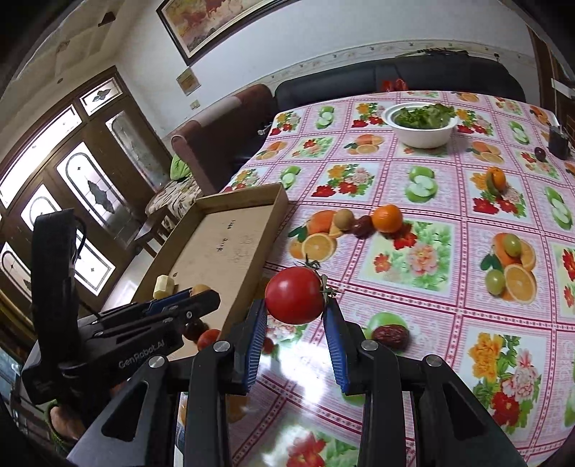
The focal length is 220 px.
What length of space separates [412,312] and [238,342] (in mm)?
161

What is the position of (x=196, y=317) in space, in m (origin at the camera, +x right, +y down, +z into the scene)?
(-0.076, 0.054, 0.156)

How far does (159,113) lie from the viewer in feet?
7.469

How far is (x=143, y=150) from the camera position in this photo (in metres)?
2.422

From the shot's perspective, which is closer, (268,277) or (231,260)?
(268,277)

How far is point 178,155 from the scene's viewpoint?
4.069 ft

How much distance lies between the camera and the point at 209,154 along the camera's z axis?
129.3cm

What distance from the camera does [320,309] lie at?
112 mm

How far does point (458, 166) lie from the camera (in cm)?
25.9

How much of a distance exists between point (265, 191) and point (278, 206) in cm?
5.8

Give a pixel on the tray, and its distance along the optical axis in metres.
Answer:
(244,201), 0.381 metres

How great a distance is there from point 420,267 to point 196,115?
2.852 meters

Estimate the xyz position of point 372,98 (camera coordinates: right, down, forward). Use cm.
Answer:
(19.7, -37.0, 43.6)

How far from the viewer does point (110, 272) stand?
7.354 ft

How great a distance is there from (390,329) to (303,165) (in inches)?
13.84

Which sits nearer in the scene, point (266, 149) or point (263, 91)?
point (266, 149)

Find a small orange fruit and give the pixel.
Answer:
(495,179)

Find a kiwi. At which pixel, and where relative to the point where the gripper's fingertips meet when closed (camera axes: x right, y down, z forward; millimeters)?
(343, 218), offset (59, -71, 131)

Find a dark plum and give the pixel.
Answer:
(363, 226)

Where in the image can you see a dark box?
[559, 141]

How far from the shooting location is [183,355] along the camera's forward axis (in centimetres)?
22.2

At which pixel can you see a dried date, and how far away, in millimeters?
(390, 335), 154 millimeters

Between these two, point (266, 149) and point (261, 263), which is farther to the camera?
point (266, 149)
